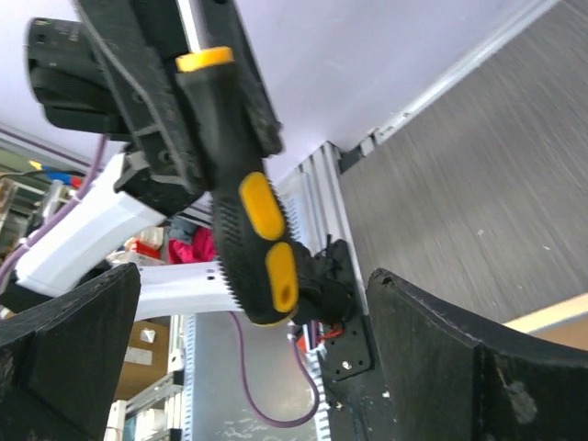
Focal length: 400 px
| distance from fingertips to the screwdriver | 2.0 cm. |
